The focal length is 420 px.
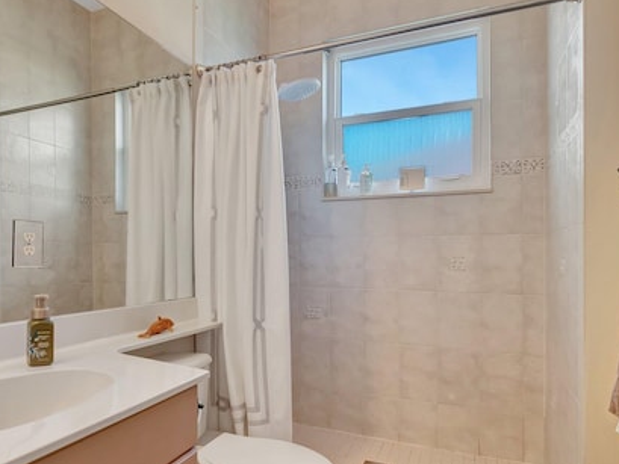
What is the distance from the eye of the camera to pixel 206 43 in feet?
6.79

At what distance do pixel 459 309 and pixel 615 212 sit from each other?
0.92 m

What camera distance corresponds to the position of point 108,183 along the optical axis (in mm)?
1517

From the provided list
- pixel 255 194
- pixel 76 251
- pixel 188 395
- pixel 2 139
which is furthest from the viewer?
pixel 255 194

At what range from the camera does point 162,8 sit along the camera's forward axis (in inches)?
72.2

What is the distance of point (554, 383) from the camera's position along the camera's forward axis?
1.83 m

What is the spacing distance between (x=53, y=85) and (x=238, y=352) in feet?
4.00

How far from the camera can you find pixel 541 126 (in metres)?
2.11

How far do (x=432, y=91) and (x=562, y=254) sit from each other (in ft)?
3.68

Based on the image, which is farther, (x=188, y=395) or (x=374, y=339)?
(x=374, y=339)

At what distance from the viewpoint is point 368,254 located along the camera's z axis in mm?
2310

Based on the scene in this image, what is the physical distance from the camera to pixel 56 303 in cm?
126

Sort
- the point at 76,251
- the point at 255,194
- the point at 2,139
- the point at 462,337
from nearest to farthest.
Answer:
1. the point at 2,139
2. the point at 76,251
3. the point at 255,194
4. the point at 462,337

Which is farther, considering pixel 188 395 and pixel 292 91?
pixel 292 91

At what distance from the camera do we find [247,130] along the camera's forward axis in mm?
1849

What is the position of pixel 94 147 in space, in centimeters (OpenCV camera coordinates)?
(-78, -30, 147)

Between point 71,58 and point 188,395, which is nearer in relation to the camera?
point 188,395

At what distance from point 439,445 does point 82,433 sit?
1.98 metres

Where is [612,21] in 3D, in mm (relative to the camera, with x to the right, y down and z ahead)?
(926, -642, 1426)

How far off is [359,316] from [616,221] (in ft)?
4.10

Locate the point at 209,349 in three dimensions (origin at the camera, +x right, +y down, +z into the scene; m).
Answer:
(-0.46, 0.54, 1.84)

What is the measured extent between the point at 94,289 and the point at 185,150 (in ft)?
2.65

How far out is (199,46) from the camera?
6.62 ft
